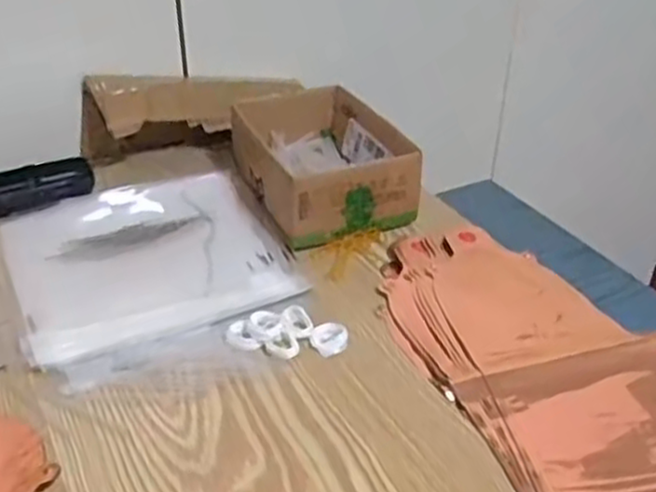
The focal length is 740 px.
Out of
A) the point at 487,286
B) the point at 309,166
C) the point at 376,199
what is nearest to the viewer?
the point at 487,286

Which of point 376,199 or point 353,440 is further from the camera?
point 376,199

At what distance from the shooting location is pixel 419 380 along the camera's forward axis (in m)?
0.52

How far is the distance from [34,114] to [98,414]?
40.6 cm

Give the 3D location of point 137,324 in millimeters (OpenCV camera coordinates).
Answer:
(-145, 60, 557)

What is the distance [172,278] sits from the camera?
603mm

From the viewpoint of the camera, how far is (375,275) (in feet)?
2.02

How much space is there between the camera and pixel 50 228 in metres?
0.67

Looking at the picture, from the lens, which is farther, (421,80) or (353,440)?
(421,80)

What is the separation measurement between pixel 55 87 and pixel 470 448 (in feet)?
1.85

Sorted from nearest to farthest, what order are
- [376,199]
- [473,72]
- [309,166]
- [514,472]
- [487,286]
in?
[514,472] < [487,286] < [376,199] < [309,166] < [473,72]

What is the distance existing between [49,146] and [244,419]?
0.45 meters

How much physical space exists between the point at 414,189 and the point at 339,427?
260 mm

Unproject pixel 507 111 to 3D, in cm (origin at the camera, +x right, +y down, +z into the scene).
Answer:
(27.1, -20.3, 111.8)

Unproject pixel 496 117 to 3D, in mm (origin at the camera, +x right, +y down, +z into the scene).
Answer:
(260, -198, 1144)

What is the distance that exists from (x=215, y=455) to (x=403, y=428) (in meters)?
0.12

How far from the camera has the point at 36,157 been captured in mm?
783

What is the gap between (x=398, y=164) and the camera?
645mm

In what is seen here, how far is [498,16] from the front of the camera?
103.3 cm

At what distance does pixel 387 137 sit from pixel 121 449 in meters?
0.38

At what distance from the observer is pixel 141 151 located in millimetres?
823

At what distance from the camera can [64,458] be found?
1.492 feet

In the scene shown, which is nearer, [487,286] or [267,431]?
[267,431]
